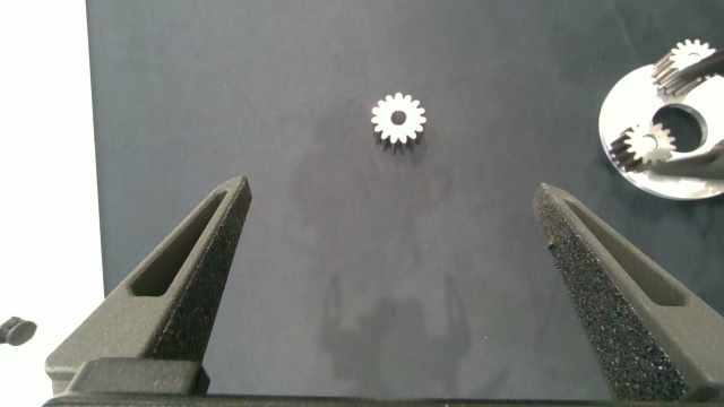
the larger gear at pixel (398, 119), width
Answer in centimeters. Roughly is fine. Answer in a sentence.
The width across the larger gear at pixel (398, 119) works out to 5 centimeters.
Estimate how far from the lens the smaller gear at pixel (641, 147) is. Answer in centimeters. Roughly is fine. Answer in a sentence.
From where the picture was taken, the smaller gear at pixel (641, 147) is about 34 centimeters away.
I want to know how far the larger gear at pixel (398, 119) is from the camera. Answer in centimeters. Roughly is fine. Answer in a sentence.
In camera coordinates, the larger gear at pixel (398, 119) has a depth of 36 centimeters.
